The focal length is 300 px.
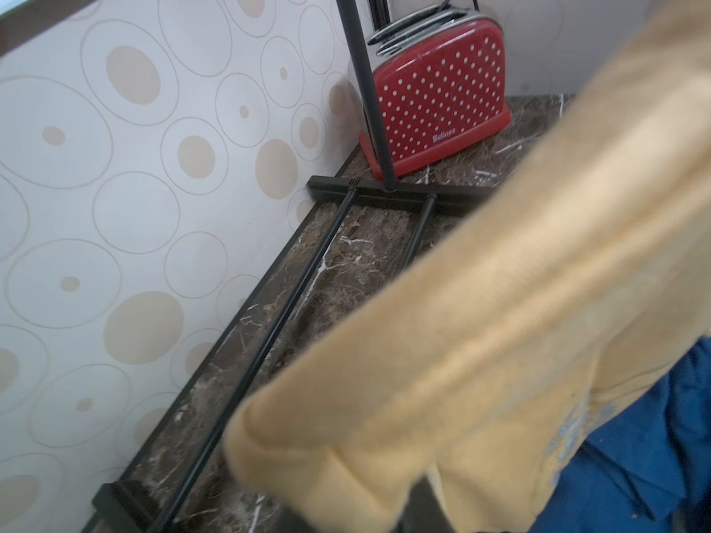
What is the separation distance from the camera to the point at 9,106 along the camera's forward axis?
0.297 m

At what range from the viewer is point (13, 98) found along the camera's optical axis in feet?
0.976

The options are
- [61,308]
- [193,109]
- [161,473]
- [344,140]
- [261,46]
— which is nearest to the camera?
[161,473]

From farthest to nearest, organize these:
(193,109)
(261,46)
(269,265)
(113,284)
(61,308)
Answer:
(269,265), (261,46), (193,109), (113,284), (61,308)

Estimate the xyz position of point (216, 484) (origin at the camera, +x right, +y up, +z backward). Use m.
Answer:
(-0.177, -0.261, -0.384)

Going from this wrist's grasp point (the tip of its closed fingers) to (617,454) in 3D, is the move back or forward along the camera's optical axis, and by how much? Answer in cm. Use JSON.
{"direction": "forward", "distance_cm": 8.0}

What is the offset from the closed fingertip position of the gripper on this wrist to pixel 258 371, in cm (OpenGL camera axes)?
(-14.8, -10.0, -36.0)

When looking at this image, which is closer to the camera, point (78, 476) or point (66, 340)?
point (66, 340)

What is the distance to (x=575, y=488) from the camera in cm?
6.6

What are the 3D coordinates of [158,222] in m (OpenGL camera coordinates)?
(-0.282, 0.059, -0.432)

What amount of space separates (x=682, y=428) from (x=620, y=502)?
57 millimetres

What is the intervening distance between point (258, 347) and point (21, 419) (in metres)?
0.270

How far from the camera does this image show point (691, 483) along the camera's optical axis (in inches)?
6.87

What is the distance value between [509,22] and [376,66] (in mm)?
352

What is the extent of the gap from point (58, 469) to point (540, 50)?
1040 millimetres

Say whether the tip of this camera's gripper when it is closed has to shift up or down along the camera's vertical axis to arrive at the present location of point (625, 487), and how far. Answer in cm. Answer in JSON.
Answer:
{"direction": "down", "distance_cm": 7.3}

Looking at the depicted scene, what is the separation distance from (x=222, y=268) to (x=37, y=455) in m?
0.311

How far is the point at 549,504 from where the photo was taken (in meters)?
0.080

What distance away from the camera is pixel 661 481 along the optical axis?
0.568ft

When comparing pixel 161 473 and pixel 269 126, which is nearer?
pixel 161 473

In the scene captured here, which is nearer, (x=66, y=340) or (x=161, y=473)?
(x=161, y=473)

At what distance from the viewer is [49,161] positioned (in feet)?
1.075

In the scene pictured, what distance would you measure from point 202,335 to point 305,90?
47.5cm

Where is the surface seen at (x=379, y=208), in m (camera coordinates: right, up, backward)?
(0.046, 0.103, -0.572)

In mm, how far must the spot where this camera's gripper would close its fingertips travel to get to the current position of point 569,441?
95

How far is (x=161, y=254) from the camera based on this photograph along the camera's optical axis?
44.4cm

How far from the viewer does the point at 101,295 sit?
39.4 centimetres
